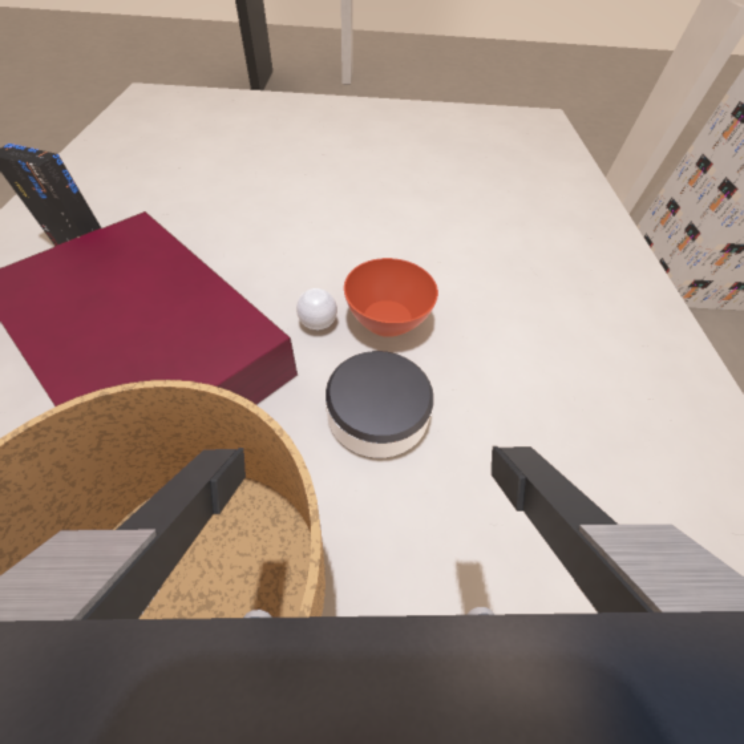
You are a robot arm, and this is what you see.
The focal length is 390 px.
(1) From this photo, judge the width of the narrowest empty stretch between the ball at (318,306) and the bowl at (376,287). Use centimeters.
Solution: 1.2 cm
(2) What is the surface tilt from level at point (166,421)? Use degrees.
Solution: 88°
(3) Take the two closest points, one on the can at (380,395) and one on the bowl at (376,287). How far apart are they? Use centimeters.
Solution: 2.2 cm
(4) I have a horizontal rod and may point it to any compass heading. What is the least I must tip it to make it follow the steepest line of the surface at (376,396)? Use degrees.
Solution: 0°
